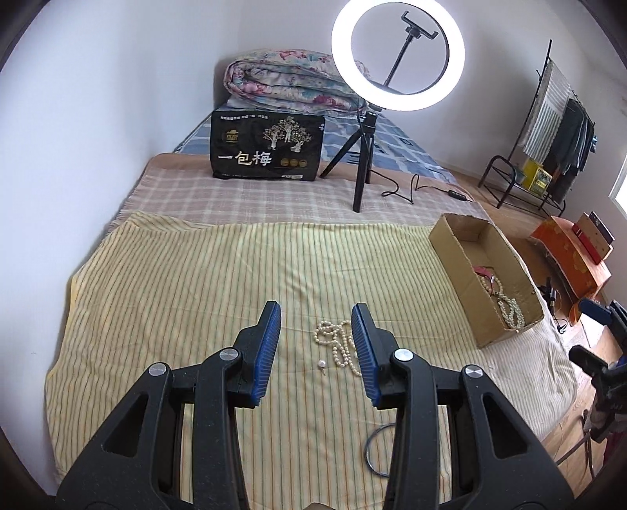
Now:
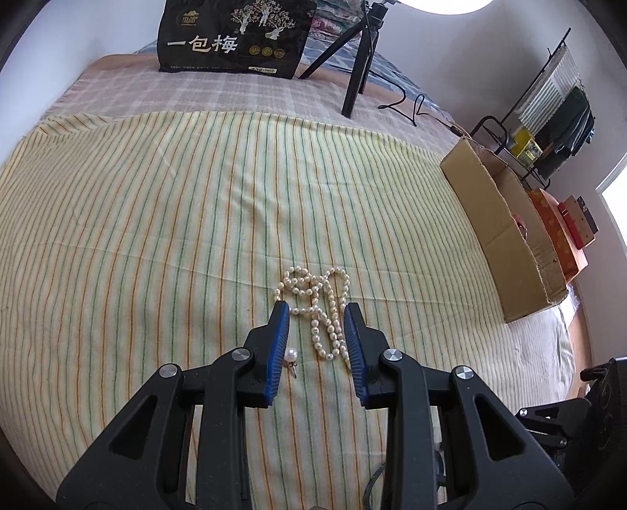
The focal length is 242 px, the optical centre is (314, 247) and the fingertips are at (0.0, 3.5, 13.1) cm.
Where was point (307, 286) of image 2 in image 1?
[330, 330]
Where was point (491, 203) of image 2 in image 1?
[461, 263]
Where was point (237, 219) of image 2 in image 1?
[291, 297]
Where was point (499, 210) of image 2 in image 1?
[466, 269]
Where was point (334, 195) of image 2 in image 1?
[346, 279]
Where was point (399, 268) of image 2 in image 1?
[391, 318]
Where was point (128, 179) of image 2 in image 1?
[222, 272]
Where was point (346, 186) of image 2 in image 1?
[354, 271]
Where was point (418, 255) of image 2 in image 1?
[405, 309]
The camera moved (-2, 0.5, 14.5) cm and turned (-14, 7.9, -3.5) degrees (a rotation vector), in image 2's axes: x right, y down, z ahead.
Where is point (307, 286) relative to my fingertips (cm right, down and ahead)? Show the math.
In image 1: (330, 330)
Lens distortion: too large to triangulate
Estimated depth ≈ 15.4 cm
Right of the camera = (x - centre x) * depth / focal length = (307 - 314) * 15.4 / 242 = -0.4 cm
Down from the camera = (y - centre y) * depth / focal length = (286 - 247) * 15.4 / 242 = 2.5 cm
Offset = (right, down, depth) - fingertips = (-0.4, 2.5, 15.4) - (0.0, 3.5, 13.1) = (-0.4, -1.0, 2.3) cm
Would closing now pinch that exact spot? no
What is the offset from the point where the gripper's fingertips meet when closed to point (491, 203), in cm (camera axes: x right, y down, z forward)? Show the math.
In image 1: (461, 263)
Lens distortion: too large to triangulate
Estimated depth ≈ 23.2 cm
Right of the camera ≈ 21.5 cm
Down from the camera ≈ -5.4 cm
Offset = (right, down, depth) - fingertips = (21.5, -5.4, 23.2) - (0.0, 3.5, 13.1) = (21.5, -8.9, 10.1) cm
Would closing now pinch that exact spot? no
